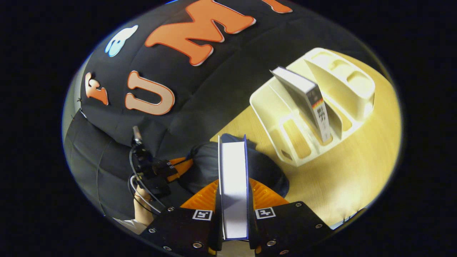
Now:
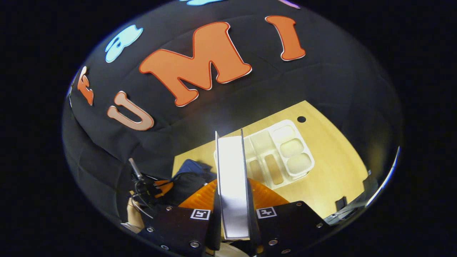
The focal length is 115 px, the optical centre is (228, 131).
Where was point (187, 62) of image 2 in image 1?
[190, 25]
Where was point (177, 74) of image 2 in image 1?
[185, 35]
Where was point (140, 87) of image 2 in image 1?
[151, 60]
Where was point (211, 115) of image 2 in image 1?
[235, 70]
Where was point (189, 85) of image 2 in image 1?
[200, 42]
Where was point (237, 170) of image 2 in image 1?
moved
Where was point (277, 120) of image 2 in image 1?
hidden
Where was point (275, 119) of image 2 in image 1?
hidden
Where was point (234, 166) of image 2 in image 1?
moved
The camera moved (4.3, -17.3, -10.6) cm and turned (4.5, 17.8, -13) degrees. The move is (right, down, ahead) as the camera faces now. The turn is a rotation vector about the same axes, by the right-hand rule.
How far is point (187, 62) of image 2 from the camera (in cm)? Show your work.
In image 1: (190, 25)
Lens distortion: too large to triangulate
Depth: about 31.0 cm
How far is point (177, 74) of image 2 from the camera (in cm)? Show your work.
In image 1: (185, 35)
Lens distortion: too large to triangulate
Depth: about 33.8 cm
